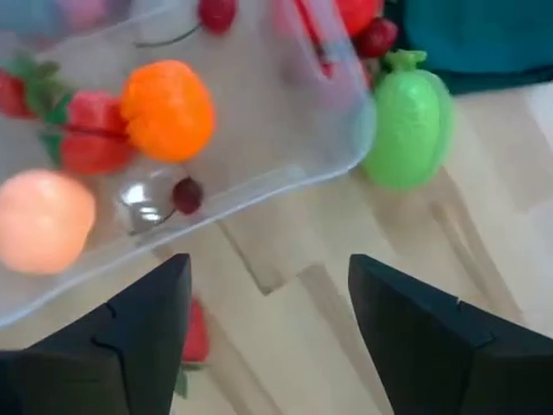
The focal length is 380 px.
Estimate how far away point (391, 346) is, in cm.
8.4
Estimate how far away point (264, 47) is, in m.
0.232
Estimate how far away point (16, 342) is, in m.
0.225
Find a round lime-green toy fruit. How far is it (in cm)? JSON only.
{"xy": [403, 160], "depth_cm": 20.2}
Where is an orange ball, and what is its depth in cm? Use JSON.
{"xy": [168, 111], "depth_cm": 18.0}
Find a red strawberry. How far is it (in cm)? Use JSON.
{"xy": [196, 349], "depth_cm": 21.0}
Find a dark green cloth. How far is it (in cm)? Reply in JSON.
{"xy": [495, 42], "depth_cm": 23.7}
